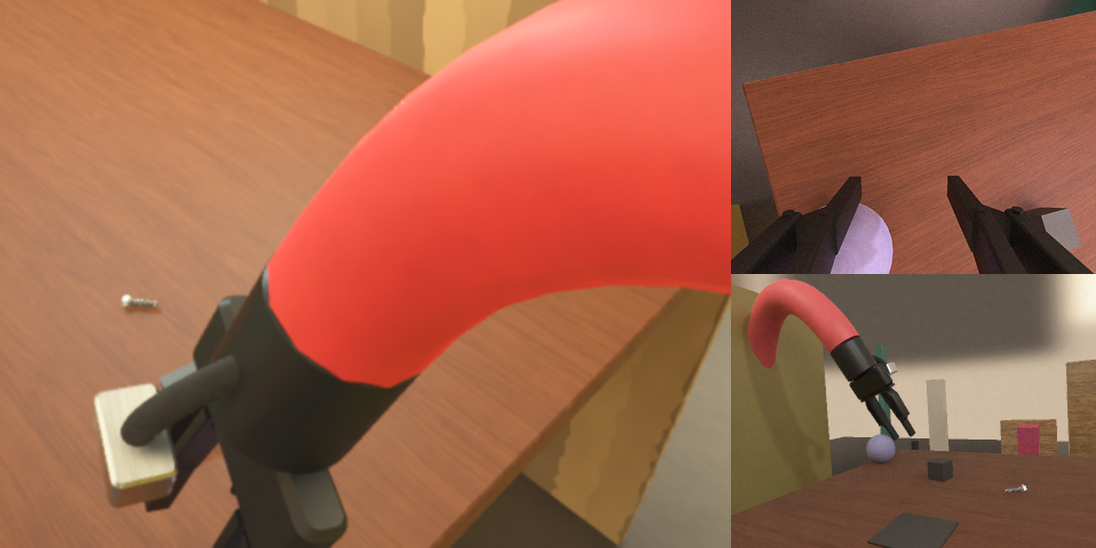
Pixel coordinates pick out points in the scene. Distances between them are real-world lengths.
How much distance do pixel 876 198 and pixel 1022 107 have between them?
0.651 feet

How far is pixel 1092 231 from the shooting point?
233 millimetres

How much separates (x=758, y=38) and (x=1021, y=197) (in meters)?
1.13

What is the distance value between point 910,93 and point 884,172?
87mm

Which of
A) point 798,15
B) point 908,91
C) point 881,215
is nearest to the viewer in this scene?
point 881,215

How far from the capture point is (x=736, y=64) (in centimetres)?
85.0

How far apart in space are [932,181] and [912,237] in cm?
5.2

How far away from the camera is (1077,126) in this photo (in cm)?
27.1

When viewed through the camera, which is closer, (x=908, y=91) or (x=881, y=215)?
(x=881, y=215)

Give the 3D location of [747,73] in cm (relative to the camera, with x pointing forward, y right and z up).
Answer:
(85.0, -66.0, 25.4)

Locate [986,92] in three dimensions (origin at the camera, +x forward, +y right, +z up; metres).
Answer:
(0.251, 0.085, 0.052)

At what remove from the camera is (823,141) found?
0.626 feet

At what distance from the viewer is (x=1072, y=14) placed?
4.887 ft

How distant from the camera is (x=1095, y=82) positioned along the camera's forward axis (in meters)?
0.30

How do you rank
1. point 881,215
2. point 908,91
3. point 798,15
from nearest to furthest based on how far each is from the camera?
point 881,215
point 908,91
point 798,15

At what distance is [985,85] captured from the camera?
0.832 ft

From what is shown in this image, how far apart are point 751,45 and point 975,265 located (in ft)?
3.67

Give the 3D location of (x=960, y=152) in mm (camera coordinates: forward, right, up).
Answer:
(221, 48, -16)

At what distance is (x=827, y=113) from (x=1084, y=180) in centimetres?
29.1

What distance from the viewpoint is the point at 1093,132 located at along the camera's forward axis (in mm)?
275

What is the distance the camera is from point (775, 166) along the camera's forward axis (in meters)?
0.18
